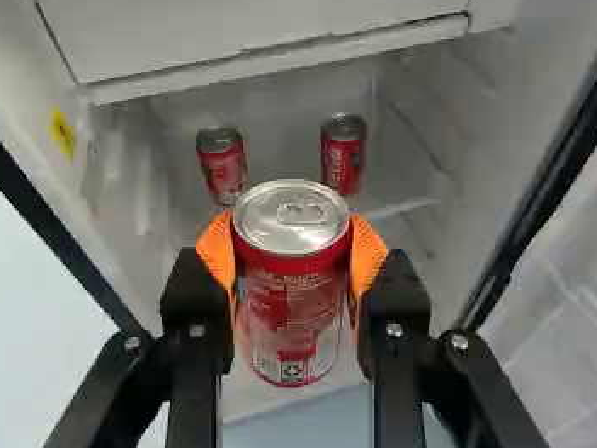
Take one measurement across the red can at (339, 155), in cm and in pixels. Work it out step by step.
True span ~ 5.2 cm
Edge pixels: (322, 155), (364, 155)
Span in the image = 364 - 322 = 42 px
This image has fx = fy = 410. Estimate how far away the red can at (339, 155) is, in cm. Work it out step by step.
Distance = focal length * true span / span in the image = 410 * 5.2 / 42 = 50.8 cm
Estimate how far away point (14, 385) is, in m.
0.768
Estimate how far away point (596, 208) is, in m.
0.293
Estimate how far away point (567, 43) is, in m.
0.330
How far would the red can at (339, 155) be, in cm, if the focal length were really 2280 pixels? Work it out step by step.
Distance = focal length * true span / span in the image = 2280 * 5.2 / 42 = 282.3 cm
